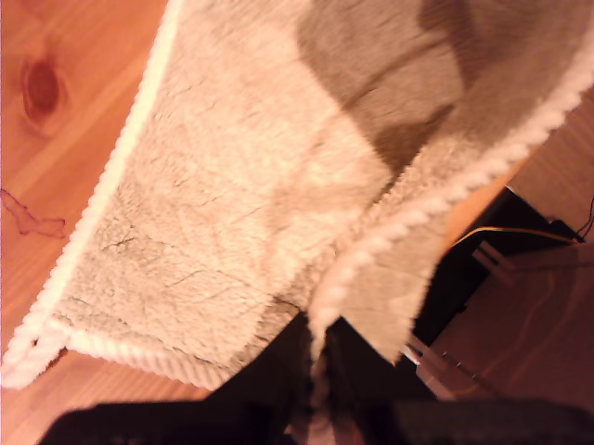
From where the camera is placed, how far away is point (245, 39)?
0.717 ft

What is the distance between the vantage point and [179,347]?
0.666ft

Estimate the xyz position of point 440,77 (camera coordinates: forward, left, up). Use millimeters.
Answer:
(223, -70, 81)

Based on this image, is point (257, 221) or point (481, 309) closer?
point (257, 221)

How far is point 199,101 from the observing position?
21.5cm

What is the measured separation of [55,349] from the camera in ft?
0.64

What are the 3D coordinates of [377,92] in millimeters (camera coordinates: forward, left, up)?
(221, -37, 73)

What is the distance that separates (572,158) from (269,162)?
1063mm

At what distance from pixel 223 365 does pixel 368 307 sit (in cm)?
7.6

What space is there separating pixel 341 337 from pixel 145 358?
0.13 m

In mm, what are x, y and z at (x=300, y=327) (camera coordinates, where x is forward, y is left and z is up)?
(114, 2, -26)

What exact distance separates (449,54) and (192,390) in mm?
217

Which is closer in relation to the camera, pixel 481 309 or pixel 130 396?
pixel 130 396

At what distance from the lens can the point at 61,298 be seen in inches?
7.79

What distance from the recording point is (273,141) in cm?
21.6

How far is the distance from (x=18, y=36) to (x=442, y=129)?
22.0 centimetres

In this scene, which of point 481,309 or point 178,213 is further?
point 481,309

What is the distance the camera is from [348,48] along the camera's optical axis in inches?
8.69

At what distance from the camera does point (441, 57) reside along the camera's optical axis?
0.22 m

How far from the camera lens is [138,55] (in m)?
0.21

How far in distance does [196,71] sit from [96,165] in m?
0.07
